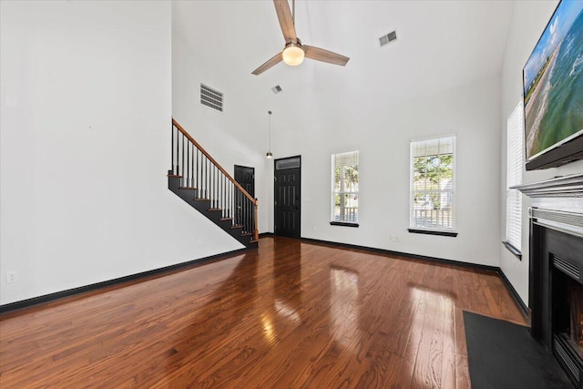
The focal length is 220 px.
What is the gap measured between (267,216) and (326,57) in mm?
5015

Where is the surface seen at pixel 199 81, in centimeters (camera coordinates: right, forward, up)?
(-216, 518, 266)

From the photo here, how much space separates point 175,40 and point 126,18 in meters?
1.65

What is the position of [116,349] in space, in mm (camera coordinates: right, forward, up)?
(-1452, 1821, -1282)

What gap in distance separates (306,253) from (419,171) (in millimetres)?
2862

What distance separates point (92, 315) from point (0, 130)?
2.24m

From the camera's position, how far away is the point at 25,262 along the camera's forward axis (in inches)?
99.1

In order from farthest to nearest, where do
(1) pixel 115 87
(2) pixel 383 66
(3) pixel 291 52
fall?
(2) pixel 383 66, (1) pixel 115 87, (3) pixel 291 52

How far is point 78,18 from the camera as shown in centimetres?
285

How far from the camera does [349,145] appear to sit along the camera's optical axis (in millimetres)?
5309

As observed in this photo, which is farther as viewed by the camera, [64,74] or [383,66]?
[383,66]

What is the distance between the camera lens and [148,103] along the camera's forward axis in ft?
11.3

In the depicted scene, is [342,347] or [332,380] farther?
[342,347]

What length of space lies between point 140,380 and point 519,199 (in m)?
4.14

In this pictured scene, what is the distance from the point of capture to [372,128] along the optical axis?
16.2 feet

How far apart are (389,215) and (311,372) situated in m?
3.77

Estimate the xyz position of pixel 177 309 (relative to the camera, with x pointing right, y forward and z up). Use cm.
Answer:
(-128, 246, -129)

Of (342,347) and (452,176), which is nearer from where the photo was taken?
(342,347)

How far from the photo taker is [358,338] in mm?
1930

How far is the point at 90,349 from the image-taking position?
5.99 ft

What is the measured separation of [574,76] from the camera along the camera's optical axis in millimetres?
1239

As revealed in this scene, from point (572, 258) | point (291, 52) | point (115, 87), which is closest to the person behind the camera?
point (572, 258)

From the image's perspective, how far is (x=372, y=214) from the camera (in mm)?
4934
